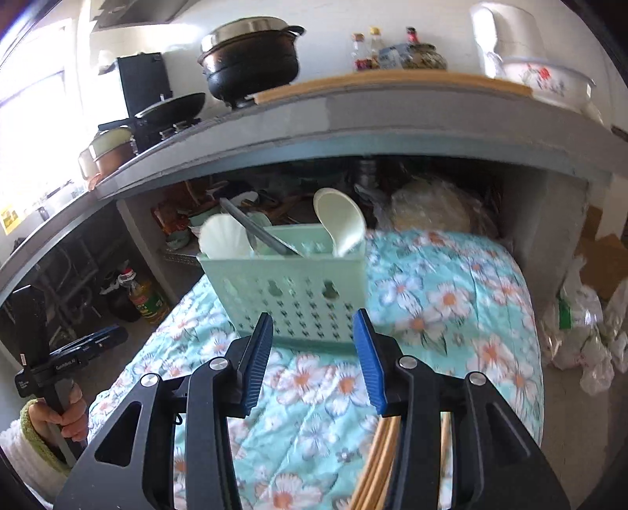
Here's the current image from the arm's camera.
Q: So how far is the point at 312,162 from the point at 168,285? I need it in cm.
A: About 89.2 centimetres
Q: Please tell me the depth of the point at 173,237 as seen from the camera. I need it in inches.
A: About 35.6 inches
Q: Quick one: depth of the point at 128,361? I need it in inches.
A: About 35.1 inches
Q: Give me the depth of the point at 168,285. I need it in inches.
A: About 41.3 inches
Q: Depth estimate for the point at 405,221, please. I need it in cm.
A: About 51.0 centimetres
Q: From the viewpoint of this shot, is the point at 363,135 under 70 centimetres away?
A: Yes
